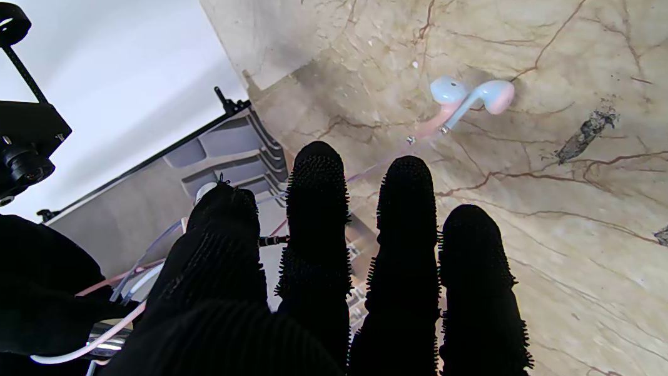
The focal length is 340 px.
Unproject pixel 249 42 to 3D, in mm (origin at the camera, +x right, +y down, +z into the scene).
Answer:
(-141, -242, 560)

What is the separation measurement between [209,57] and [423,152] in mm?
1366

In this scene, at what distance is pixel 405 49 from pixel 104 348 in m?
0.242

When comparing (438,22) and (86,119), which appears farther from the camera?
(86,119)

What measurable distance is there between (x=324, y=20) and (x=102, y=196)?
33.02 inches

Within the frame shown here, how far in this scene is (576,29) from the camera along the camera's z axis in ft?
0.479

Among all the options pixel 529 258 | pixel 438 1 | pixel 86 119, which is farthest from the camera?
pixel 86 119

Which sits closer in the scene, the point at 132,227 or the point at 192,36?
the point at 132,227

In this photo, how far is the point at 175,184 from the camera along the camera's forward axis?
895 mm

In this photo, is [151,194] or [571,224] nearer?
[571,224]

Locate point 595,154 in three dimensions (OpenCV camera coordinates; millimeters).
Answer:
(126, -16, 173)

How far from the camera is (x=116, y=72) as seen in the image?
1.274m

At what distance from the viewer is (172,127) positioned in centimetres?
149.1

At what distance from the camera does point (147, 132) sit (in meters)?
1.449

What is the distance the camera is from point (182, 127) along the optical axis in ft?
4.958

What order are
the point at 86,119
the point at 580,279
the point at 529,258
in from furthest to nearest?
the point at 86,119 → the point at 529,258 → the point at 580,279

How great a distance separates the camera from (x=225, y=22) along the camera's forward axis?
61.8cm

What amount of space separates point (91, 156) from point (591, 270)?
1673 millimetres

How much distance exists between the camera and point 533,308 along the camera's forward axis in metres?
0.304

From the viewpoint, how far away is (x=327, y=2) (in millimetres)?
291

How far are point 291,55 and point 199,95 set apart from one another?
3.929ft

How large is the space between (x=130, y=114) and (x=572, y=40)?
1581 millimetres

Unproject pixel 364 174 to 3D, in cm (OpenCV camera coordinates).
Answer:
(4.1, -1.8, 46.8)
